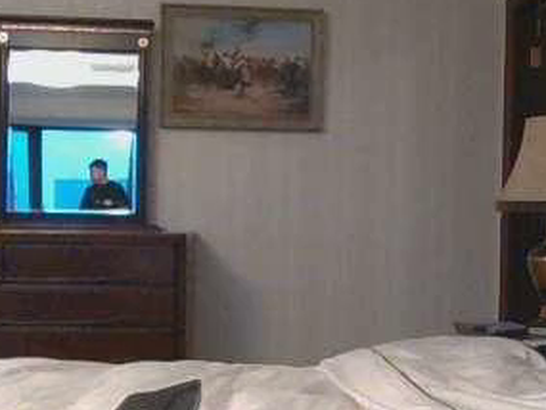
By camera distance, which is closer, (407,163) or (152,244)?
(152,244)

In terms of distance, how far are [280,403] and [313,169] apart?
8.184 ft

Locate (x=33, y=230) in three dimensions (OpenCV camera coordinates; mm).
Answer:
(-997, 111, 3254)

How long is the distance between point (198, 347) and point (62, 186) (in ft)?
3.35

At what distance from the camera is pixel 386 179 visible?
3.80 metres

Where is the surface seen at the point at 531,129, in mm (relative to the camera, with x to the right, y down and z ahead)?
(893, -262, 2527)

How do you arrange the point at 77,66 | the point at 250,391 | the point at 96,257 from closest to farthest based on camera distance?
the point at 250,391, the point at 96,257, the point at 77,66

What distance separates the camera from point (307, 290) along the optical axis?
377.5cm

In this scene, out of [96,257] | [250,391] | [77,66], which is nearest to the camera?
[250,391]

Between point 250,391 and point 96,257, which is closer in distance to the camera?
point 250,391

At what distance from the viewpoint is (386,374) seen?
1351mm

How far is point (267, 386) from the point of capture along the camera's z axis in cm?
150.4

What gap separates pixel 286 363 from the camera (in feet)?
12.34

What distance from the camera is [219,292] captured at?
148.16 inches

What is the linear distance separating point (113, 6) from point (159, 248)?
1293 millimetres

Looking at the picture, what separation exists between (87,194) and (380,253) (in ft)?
4.82

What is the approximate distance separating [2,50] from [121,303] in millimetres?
1391

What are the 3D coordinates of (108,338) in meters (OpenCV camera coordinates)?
(-0.691, 0.567, 3.244)

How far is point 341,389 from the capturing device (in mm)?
1465

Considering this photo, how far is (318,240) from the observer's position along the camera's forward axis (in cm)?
378.1

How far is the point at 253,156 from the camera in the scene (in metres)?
3.78

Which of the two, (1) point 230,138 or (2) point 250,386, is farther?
(1) point 230,138

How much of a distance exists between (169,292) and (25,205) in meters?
0.94
